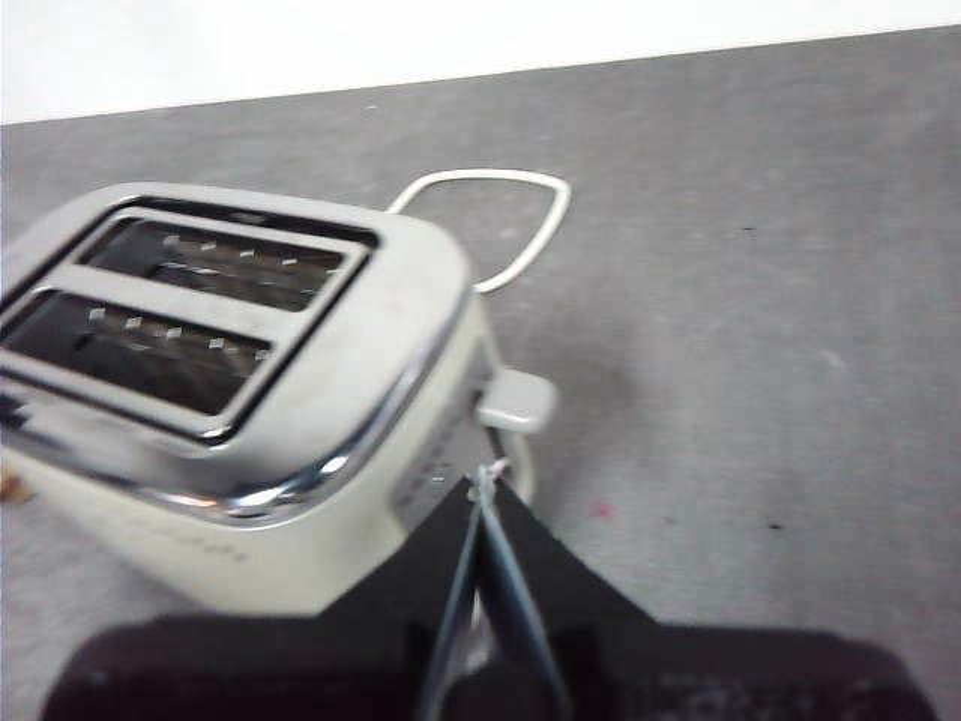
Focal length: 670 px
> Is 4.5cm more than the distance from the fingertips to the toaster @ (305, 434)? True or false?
false
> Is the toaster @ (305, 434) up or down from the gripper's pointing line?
down
